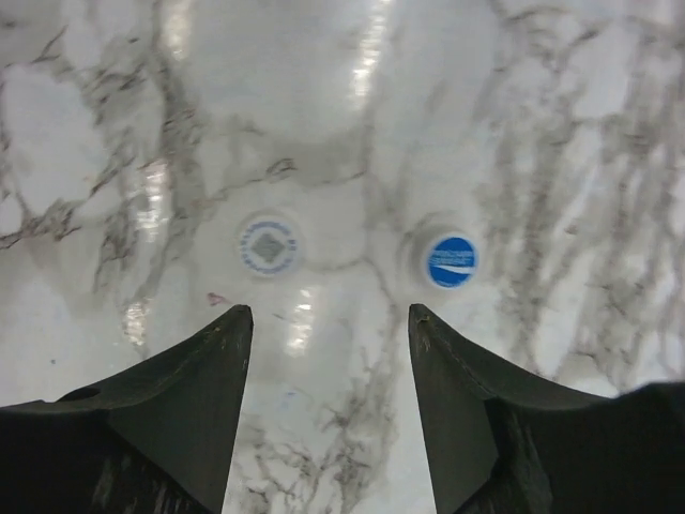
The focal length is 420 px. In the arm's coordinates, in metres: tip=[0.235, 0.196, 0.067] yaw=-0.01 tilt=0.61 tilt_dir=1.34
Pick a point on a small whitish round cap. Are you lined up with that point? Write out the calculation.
Small whitish round cap: pixel (270, 238)
Where the gripper would land if it went straight down: (314, 269)
Offset right in the picture ≈ -0.020 m
Offset up in the picture ≈ 0.017 m
Picture right, in the arm's axes = (cos(yaw), sin(yaw)) = (cos(-0.01), sin(-0.01)) = (1.000, -0.010)
Picture up, in the arm's axes = (-sin(yaw), cos(yaw)) = (0.010, 1.000)
Move = offset right × picture right + offset up × picture up = -0.020 × (1.000, -0.010) + 0.017 × (0.010, 1.000) = (-0.020, 0.017) m
Goal = tip + move = (0.235, 0.196) + (-0.020, 0.017) = (0.215, 0.213) m
Distance to move = √((-0.020)² + 0.017²) = 0.026 m
Lined up (within 0.02 m)? 0.026 ≥ 0.02, so no
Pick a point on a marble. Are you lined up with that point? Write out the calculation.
Marble: pixel (163, 120)
Where the gripper would land if it went straight down: (314, 269)
Offset right in the picture ≈ -0.062 m
Offset up in the picture ≈ 0.069 m
Picture right, in the arm's axes = (cos(yaw), sin(yaw)) = (cos(-0.01), sin(-0.01)) = (1.000, -0.010)
Picture up, in the arm's axes = (-sin(yaw), cos(yaw)) = (0.010, 1.000)
Move = offset right × picture right + offset up × picture up = -0.062 × (1.000, -0.010) + 0.069 × (0.010, 1.000) = (-0.061, 0.070) m
Goal = tip + move = (0.235, 0.196) + (-0.061, 0.070) = (0.174, 0.266) m
Distance to move = √((-0.061)² + 0.070²) = 0.093 m
Lined up (within 0.02 m)? 0.093 ≥ 0.02, so no
